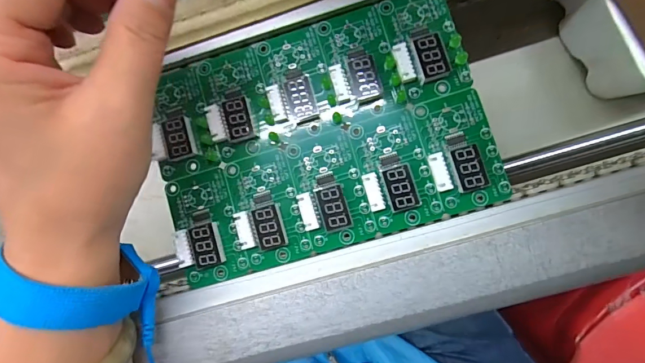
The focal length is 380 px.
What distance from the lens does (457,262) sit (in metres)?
0.191

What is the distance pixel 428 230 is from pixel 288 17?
14.0 centimetres

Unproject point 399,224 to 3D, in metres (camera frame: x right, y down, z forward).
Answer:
(0.042, 0.023, 0.206)

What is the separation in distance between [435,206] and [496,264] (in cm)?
4.0

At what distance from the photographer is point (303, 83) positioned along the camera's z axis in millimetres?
206

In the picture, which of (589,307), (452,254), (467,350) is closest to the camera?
(452,254)

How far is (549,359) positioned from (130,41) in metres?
0.614

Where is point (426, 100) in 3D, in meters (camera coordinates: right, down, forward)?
(0.057, -0.045, 0.208)

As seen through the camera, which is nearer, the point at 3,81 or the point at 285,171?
the point at 3,81

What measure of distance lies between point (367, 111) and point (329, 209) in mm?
58

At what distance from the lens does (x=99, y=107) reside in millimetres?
128

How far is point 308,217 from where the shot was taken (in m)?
0.204

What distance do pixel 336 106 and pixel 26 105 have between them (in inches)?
5.45

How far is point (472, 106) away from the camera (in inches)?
8.07

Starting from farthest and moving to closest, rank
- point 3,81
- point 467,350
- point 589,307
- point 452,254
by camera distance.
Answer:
1. point 589,307
2. point 467,350
3. point 452,254
4. point 3,81

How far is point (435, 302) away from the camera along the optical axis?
19.1 centimetres

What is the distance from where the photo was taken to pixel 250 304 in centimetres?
19.8

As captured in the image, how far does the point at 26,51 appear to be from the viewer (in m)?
0.121

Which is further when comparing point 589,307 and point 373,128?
point 589,307

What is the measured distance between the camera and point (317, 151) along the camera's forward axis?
0.212 metres

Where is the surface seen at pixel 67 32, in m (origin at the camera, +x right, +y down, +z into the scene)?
(-0.107, -0.063, 0.155)

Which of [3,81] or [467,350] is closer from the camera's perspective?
[3,81]

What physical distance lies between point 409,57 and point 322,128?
0.202 ft
